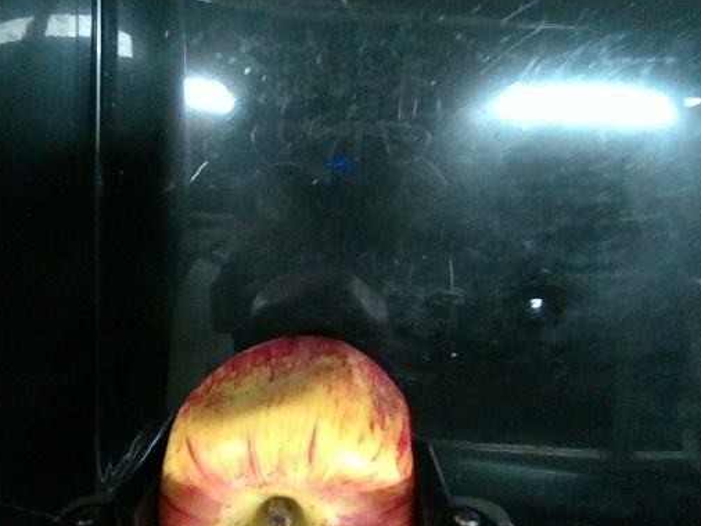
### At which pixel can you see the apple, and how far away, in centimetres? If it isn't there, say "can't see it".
(288,475), 12 cm

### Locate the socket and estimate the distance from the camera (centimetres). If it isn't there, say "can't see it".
can't see it

